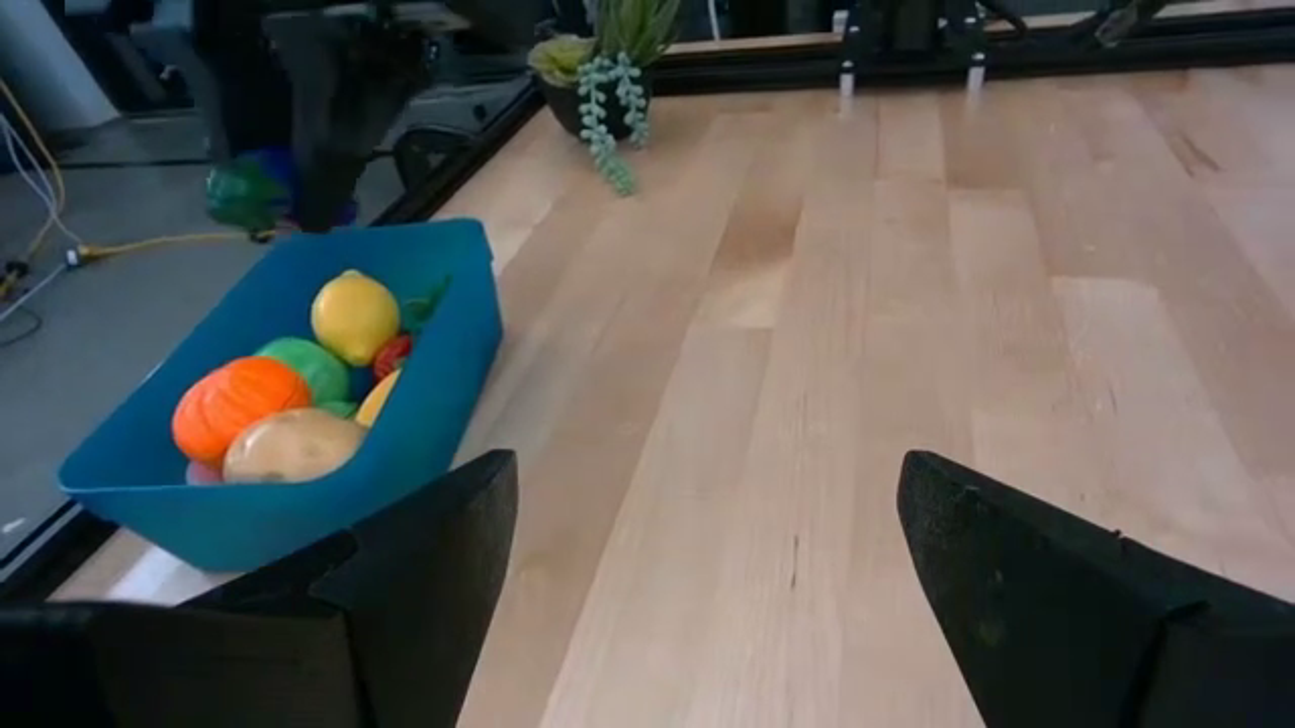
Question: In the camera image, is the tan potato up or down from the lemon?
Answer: Down

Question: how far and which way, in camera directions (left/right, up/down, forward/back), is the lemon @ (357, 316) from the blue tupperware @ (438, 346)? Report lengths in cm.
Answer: 5.7 centimeters left, 1.7 centimeters up, 4.4 centimeters forward

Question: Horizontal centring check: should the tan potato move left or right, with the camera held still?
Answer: Right

